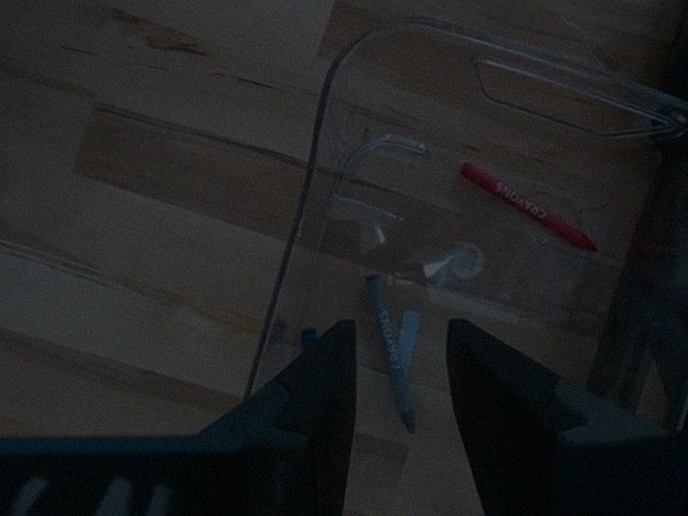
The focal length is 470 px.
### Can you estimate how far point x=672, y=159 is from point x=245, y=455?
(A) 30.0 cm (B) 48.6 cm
A

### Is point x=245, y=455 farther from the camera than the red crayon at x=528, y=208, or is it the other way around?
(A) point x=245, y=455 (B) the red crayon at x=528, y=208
B

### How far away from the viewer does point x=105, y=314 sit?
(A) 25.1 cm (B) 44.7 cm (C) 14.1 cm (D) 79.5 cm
A

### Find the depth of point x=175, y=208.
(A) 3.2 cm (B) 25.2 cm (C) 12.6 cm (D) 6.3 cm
B

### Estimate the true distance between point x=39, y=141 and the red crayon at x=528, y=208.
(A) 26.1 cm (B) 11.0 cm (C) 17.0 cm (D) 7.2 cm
A

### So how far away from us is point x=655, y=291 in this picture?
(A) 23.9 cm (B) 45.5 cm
A

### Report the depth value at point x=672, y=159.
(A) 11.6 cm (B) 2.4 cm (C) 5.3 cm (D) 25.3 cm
D

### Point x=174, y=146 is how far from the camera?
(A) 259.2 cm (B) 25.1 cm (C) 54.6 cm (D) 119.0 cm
B

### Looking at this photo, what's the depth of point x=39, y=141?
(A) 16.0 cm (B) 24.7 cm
B

